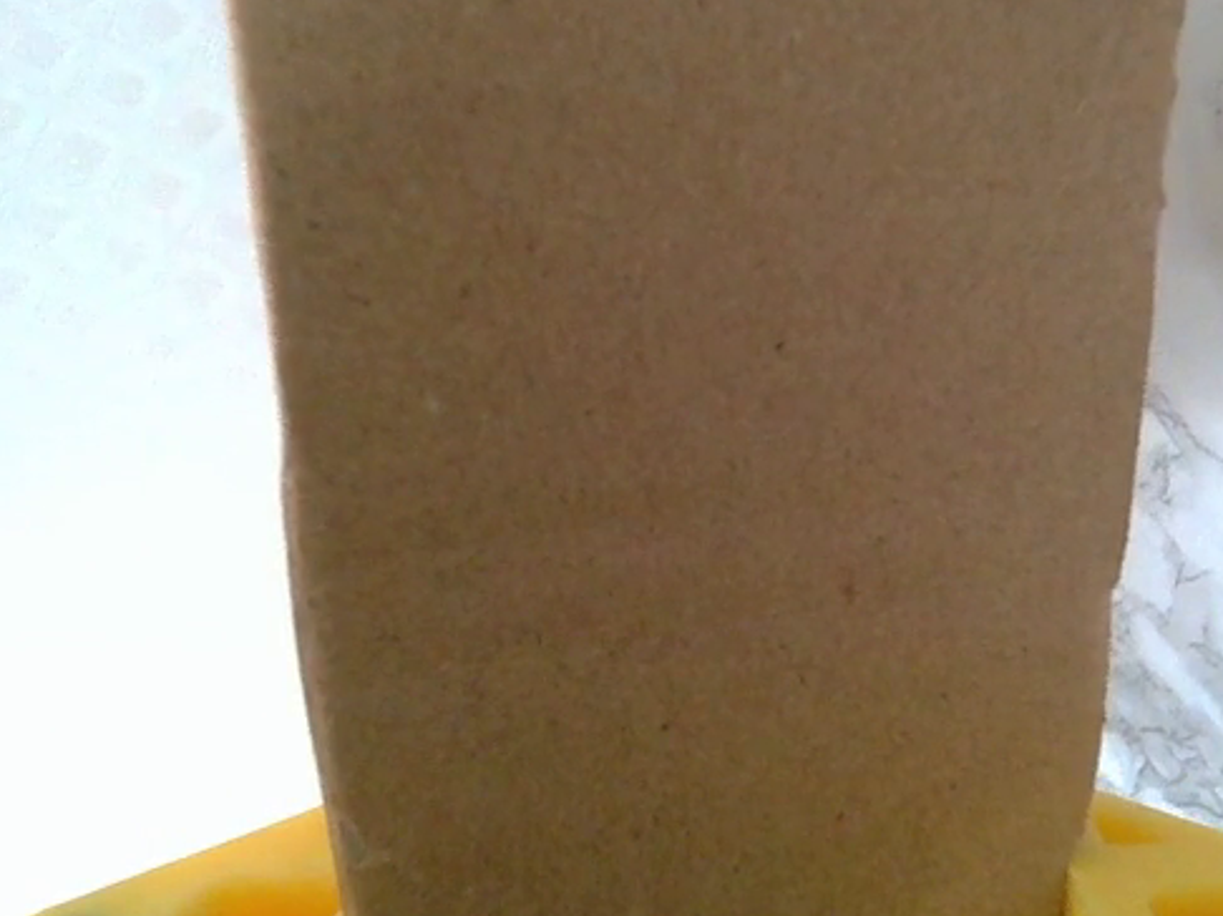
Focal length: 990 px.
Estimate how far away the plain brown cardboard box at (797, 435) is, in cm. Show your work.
Actual size ≈ 4.9 cm
Opposite edges: (288, 435), (1133, 435)
Apparent size = 1133 - 288 = 845 px
Depth = focal length · actual size / apparent size = 990 · 4.9 / 845 = 5.7 cm
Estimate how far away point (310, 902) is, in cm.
7.0
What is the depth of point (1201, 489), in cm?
24.8
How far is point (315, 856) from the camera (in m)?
0.073
